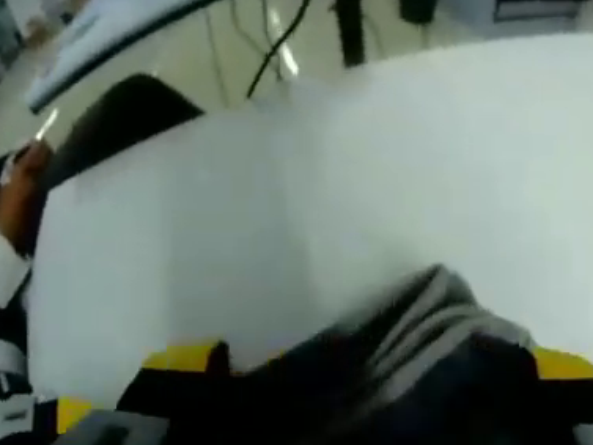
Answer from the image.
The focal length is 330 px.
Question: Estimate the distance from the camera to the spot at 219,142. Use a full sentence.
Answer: The spot at 219,142 sits 265 millimetres from the camera.

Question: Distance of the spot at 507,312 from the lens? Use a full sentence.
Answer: The spot at 507,312 has a depth from the camera of 149 millimetres.

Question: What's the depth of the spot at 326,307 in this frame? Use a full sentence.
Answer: The distance from the camera to the spot at 326,307 is 177 millimetres.

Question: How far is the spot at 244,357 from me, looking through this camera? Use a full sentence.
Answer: In camera coordinates, the spot at 244,357 has a depth of 171 millimetres.

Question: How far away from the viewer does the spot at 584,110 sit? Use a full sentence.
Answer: The camera is separated from the spot at 584,110 by 203 millimetres.

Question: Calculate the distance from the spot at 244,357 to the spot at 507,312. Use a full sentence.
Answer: The straight-line distance between the spot at 244,357 and the spot at 507,312 is 144 millimetres.

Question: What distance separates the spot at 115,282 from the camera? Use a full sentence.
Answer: The picture puts the spot at 115,282 at a depth of 218 millimetres.

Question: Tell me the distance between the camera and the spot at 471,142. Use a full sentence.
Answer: The distance from the camera to the spot at 471,142 is 211 millimetres.

